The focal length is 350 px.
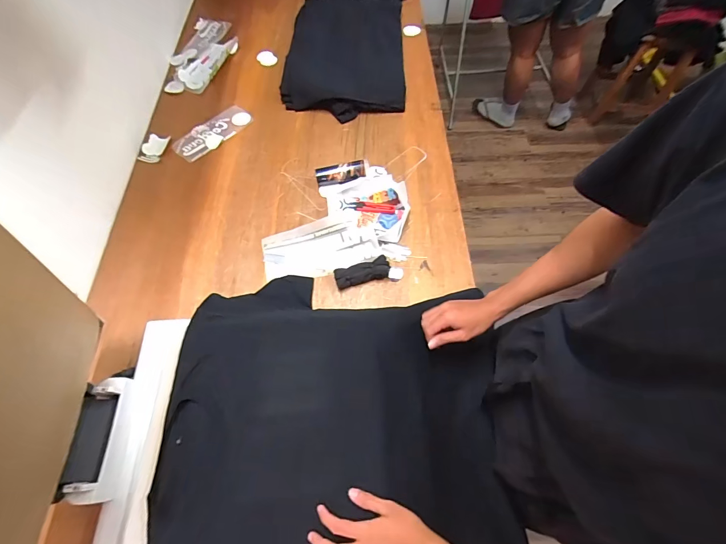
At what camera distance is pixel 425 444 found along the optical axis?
631 mm

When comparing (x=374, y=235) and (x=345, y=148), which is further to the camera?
(x=345, y=148)

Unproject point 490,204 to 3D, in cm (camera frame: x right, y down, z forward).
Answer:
(68.5, -36.3, 187.8)

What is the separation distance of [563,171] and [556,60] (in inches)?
22.78

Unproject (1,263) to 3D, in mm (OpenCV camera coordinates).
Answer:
(-421, -10, 408)

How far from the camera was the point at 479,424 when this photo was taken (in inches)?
25.91

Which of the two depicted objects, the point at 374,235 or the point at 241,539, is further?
the point at 374,235

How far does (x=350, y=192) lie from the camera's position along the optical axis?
2.980 feet

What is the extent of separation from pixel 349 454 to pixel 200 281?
51.2 centimetres

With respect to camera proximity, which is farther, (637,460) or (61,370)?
(61,370)

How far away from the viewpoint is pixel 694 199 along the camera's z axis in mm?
252

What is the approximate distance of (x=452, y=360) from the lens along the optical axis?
2.244ft

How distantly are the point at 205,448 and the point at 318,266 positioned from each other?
1.402 ft

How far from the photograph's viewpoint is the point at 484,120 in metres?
2.162

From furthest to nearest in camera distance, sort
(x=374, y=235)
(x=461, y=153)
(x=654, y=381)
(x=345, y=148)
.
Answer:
(x=461, y=153), (x=345, y=148), (x=374, y=235), (x=654, y=381)

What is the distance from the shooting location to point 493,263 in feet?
5.574

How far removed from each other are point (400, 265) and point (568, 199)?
1.519 metres

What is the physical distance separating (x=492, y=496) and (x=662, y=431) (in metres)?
0.453

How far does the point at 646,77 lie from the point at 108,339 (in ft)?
9.695

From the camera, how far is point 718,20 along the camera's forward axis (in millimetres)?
1733

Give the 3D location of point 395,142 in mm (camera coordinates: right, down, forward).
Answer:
(95, -375, 1009)

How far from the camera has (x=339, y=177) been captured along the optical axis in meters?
0.918

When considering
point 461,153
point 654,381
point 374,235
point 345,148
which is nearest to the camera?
point 654,381
